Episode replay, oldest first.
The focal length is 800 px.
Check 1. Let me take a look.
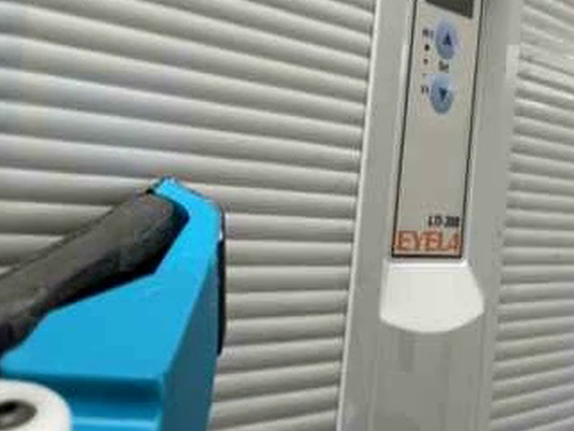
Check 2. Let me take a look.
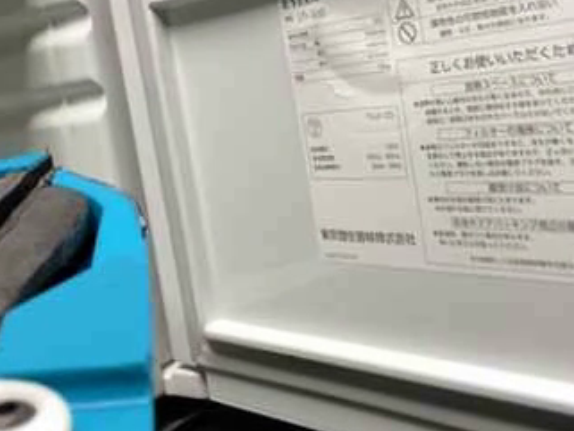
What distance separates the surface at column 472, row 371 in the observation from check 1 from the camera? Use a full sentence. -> The distance between the lens and the surface at column 472, row 371 in the observation from check 1 is 28.7 cm.
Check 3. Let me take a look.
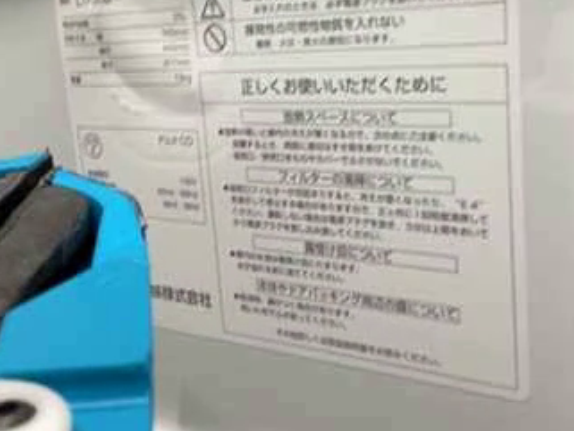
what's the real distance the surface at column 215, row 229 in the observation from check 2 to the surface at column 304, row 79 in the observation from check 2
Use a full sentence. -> Going straight from the surface at column 215, row 229 in the observation from check 2 to the surface at column 304, row 79 in the observation from check 2 covers 9.8 cm.
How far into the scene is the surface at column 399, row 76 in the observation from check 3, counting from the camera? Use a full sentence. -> Relative to the camera, the surface at column 399, row 76 in the observation from check 3 sits at a depth of 19.7 cm.
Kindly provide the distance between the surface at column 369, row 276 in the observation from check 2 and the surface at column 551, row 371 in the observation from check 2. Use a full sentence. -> The Euclidean distance from the surface at column 369, row 276 in the observation from check 2 to the surface at column 551, row 371 in the observation from check 2 measures 8.0 cm.
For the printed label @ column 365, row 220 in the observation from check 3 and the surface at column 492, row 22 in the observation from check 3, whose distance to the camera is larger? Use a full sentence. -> As for the printed label @ column 365, row 220 in the observation from check 3 and the surface at column 492, row 22 in the observation from check 3, the farther away is the printed label @ column 365, row 220 in the observation from check 3.
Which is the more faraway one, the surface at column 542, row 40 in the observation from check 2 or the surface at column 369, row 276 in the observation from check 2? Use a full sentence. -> Of the surface at column 542, row 40 in the observation from check 2 and the surface at column 369, row 276 in the observation from check 2, the one farther from the camera is the surface at column 369, row 276 in the observation from check 2.
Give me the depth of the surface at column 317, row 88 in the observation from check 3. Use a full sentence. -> From where the picture was taken, the surface at column 317, row 88 in the observation from check 3 is about 20.9 cm away.
